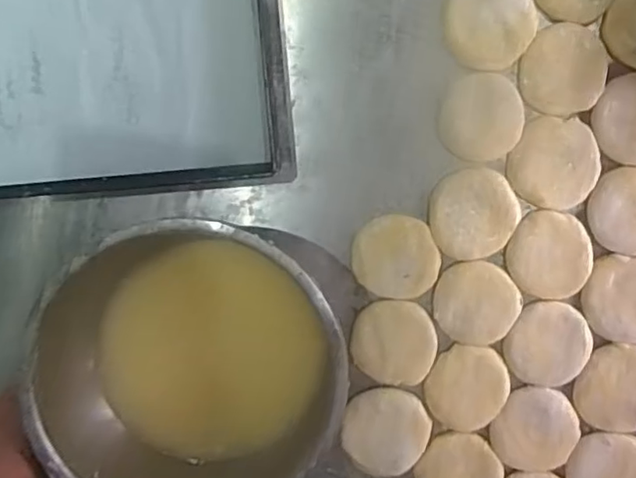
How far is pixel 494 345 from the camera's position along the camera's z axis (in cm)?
56.0

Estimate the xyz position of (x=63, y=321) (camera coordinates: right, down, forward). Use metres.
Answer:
(-0.194, 0.063, 0.531)

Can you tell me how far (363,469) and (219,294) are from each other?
0.215m

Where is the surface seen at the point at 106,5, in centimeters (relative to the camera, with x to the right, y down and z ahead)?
(-18.6, -21.3, 57.9)

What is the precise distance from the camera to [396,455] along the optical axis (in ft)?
1.916

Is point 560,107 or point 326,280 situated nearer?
point 560,107

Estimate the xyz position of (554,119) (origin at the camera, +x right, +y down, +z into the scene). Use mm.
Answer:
(221, -111, 523)

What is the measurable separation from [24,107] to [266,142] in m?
0.223

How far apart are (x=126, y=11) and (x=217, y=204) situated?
19.2 cm

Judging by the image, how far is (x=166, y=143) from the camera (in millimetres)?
584

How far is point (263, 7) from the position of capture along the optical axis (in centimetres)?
54.1

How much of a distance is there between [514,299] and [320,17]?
32.2 centimetres

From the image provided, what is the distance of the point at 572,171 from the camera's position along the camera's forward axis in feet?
1.710

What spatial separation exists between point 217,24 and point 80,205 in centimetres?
21.0

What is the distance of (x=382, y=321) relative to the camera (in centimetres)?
56.9

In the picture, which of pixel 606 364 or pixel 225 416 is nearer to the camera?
pixel 606 364

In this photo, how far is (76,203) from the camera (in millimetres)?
611

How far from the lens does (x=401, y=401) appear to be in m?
0.578

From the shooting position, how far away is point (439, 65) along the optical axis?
544 mm

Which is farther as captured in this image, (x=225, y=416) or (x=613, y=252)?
(x=225, y=416)

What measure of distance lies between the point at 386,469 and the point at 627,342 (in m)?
0.261
